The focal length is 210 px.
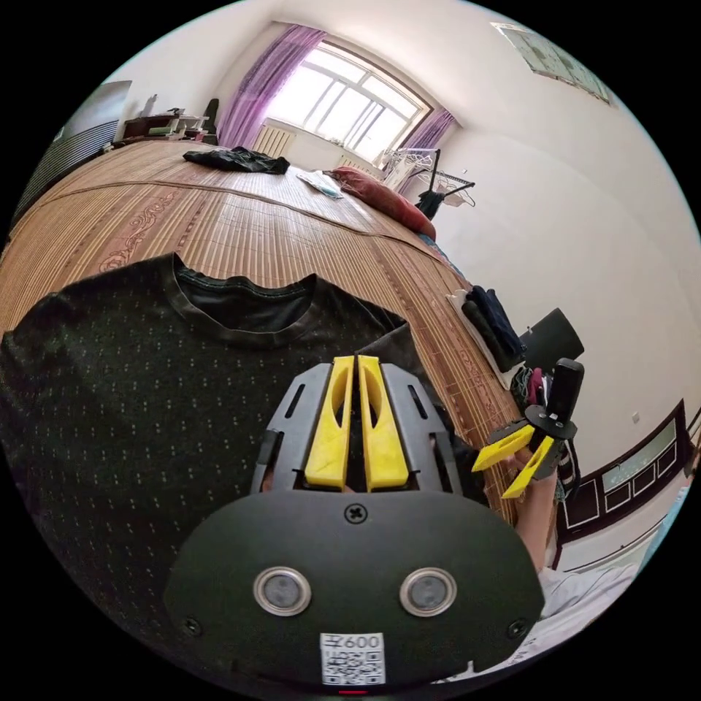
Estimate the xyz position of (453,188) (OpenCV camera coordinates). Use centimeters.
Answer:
(123.5, -205.8, 185.1)

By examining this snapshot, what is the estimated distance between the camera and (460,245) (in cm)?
243.6

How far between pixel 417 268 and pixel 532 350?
172.7 centimetres

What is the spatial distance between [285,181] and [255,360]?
0.780 metres

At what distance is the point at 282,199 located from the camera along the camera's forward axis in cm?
44.3

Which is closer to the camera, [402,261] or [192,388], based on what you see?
[192,388]

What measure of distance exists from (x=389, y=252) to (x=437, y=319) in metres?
0.251

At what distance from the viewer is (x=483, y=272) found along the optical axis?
2.216 metres

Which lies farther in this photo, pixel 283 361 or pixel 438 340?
pixel 438 340

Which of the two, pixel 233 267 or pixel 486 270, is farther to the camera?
pixel 486 270

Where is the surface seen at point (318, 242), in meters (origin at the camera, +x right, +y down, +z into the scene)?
(-0.075, -0.248, 0.408)

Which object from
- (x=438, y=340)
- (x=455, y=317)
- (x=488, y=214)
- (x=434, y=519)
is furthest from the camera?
(x=488, y=214)

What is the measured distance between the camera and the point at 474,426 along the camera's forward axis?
337 mm

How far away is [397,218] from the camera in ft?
3.117

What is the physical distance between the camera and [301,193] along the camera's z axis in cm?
56.4

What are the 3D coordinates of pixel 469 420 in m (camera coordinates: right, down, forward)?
(0.219, 0.122, 0.342)

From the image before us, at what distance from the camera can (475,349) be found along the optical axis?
0.481 meters

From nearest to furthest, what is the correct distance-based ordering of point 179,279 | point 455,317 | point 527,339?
point 179,279
point 455,317
point 527,339

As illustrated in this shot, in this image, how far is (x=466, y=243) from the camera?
2353 millimetres

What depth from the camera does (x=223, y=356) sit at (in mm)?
180

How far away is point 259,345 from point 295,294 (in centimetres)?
10.3

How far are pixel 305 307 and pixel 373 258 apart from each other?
1.055ft

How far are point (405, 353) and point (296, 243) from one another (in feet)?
0.949
